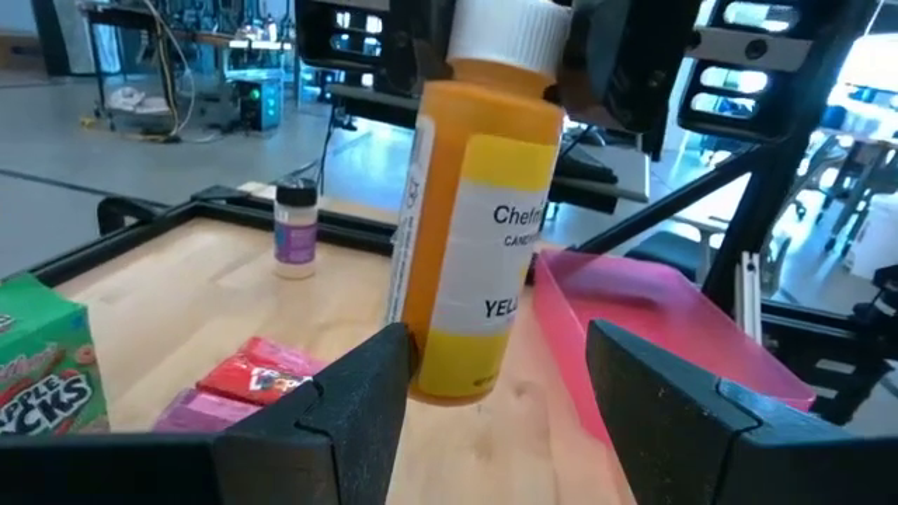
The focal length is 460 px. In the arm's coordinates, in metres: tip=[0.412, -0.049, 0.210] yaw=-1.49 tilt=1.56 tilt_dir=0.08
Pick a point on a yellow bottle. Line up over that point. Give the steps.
Yellow bottle: pixel (470, 232)
Where the gripper would land: (495, 336)
Error right in the picture ≈ -0.010 m
Error up in the picture ≈ -0.005 m, ignoring height (the point only appears above the landing spot because of the viewpoint)
Picture right, in the arm's axes = (cos(yaw), sin(yaw)) = (cos(-1.49), sin(-1.49)) = (0.081, -0.997)
Picture up, in the arm's axes = (-sin(yaw), cos(yaw)) = (0.997, 0.081)
Move = error right × picture right + error up × picture up = -0.010 × (0.081, -0.997) + (-0.005) × (0.997, 0.081) = (-0.006, 0.010) m
Goal = tip + move = (0.412, -0.049) + (-0.006, 0.010) = (0.406, -0.039) m
Distance to move = √((-0.006)² + 0.010²) = 0.012 m
Lined up before moving (within 0.02 m)? 0.012 < 0.02, so yes
